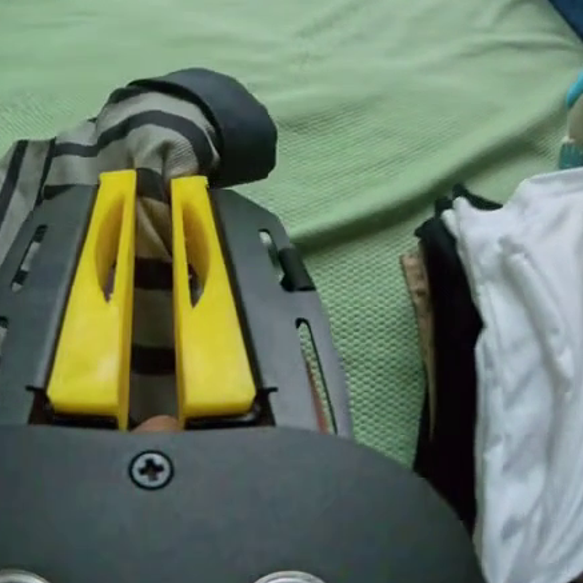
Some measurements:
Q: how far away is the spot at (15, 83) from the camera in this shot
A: ~0.348 meters
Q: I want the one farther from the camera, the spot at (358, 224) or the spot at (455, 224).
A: the spot at (358, 224)
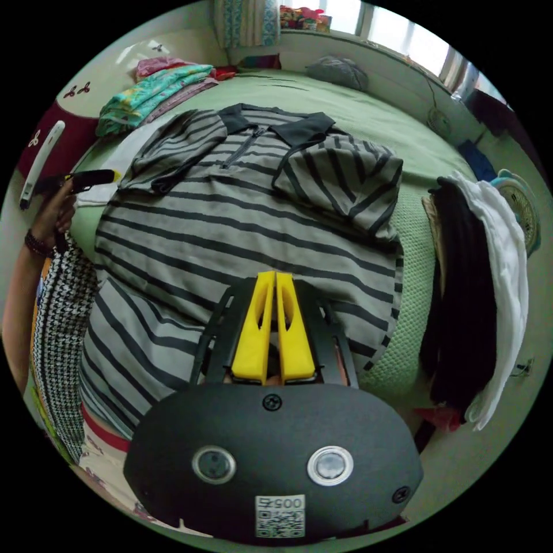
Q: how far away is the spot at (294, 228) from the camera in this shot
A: ~0.171 meters
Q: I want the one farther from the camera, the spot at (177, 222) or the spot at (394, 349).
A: the spot at (177, 222)
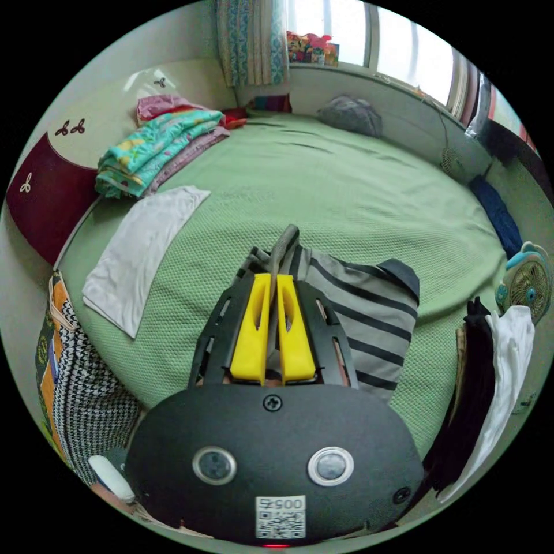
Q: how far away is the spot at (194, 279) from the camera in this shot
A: ~0.221 meters
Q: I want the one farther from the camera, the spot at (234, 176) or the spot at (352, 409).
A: the spot at (234, 176)
